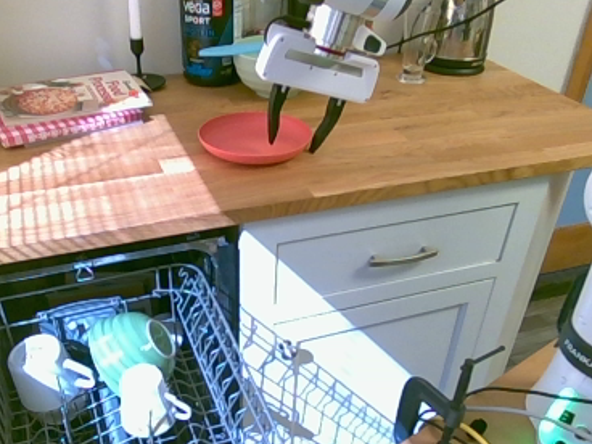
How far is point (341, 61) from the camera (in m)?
0.97
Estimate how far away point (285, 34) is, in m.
0.93
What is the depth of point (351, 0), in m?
0.82
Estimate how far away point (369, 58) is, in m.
0.97
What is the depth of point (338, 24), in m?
0.91
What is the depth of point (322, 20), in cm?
91.7
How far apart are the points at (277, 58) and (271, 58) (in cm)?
1.0
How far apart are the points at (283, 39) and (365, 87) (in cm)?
16.6
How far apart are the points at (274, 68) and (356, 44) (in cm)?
12.8
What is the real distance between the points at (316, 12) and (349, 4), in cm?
10.9
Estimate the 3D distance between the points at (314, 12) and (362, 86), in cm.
14.5
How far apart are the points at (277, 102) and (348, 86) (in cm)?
11.8
